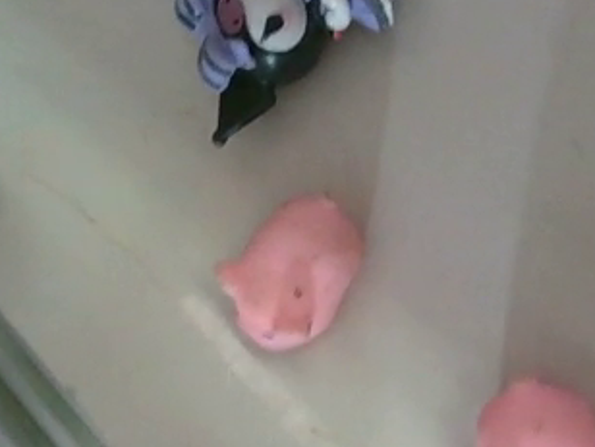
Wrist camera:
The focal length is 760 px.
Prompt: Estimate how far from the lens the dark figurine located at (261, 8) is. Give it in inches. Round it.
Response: Estimated at 8 inches.

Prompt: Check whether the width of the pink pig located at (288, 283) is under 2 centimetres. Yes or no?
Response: no

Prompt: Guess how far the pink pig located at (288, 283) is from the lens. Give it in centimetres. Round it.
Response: Somewhere near 21 centimetres.

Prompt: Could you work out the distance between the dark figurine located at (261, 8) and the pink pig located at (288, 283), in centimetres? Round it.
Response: It comes to 7 centimetres.

